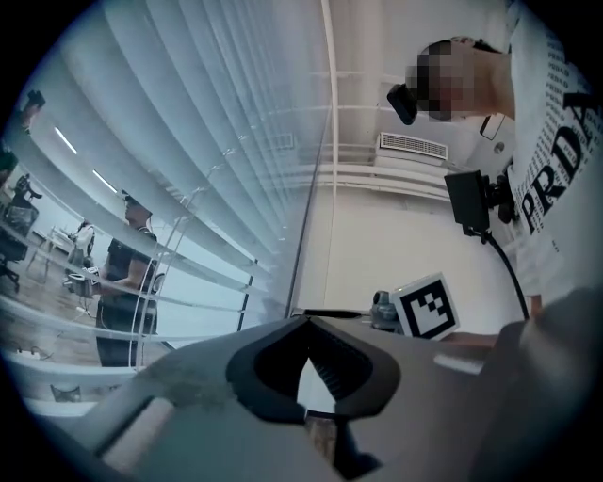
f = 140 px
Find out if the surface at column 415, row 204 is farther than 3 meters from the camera Nope
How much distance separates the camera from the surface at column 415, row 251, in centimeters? 143.7 centimeters
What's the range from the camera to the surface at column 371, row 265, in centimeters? 143.8 centimeters
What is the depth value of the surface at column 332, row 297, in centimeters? 134.8 centimeters
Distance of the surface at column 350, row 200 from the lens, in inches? 72.4 inches
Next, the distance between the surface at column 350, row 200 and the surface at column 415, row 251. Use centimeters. 104.7 centimeters
